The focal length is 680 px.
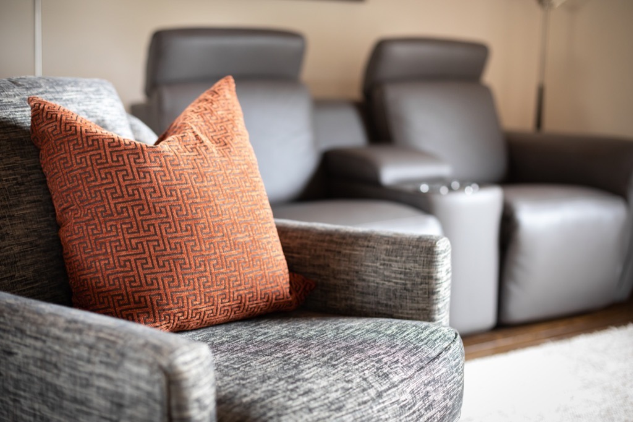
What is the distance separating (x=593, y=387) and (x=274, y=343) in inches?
44.4

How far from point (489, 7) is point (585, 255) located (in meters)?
1.67

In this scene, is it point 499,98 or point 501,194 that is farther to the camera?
point 499,98

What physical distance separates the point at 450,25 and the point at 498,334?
171 cm

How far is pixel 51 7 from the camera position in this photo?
7.85ft

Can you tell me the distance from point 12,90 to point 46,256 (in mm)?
311

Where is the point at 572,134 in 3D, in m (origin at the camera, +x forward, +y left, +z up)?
(2.72, -1.02, 0.30)

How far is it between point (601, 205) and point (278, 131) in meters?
1.13

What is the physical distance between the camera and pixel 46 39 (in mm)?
2398

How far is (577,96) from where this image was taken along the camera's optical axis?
133 inches

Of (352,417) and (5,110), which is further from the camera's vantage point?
(5,110)

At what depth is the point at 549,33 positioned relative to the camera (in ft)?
11.5

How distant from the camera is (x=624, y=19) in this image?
3.10 m

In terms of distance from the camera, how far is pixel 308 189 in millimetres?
2359

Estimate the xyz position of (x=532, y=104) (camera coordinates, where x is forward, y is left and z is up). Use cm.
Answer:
(369, -116, 57)

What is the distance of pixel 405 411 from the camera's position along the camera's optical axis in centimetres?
100

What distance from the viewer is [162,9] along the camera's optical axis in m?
2.62

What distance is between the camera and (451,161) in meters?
2.68

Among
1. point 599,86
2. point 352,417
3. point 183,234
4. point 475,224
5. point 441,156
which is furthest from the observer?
point 599,86

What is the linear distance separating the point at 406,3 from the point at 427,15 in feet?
0.45

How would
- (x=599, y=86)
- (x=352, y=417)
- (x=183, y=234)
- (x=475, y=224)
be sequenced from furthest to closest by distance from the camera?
1. (x=599, y=86)
2. (x=475, y=224)
3. (x=183, y=234)
4. (x=352, y=417)

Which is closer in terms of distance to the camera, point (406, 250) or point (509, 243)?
point (406, 250)

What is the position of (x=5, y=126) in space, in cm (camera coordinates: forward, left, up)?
(119, 54, 15)
